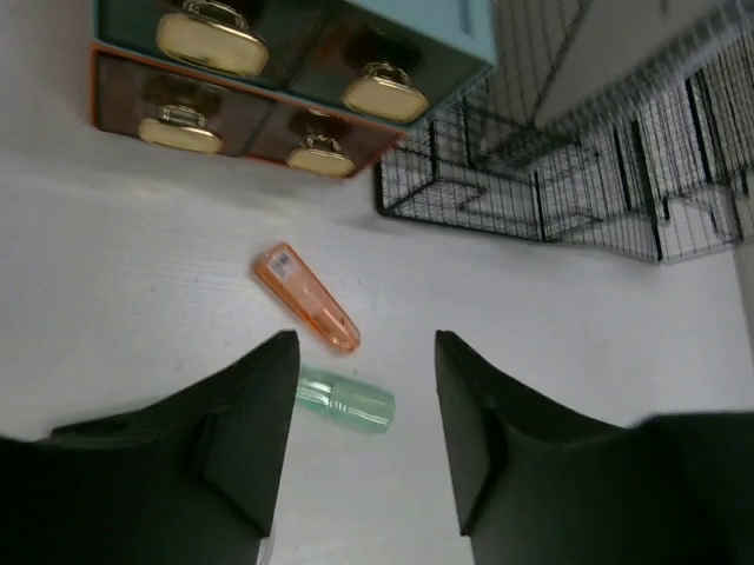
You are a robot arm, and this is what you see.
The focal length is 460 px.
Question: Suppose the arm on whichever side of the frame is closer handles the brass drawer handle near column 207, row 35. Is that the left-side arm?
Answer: Yes.

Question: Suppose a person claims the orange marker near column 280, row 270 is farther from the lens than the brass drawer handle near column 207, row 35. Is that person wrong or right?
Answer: Right.

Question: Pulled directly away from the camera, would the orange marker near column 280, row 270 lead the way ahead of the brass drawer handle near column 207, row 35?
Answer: Yes.

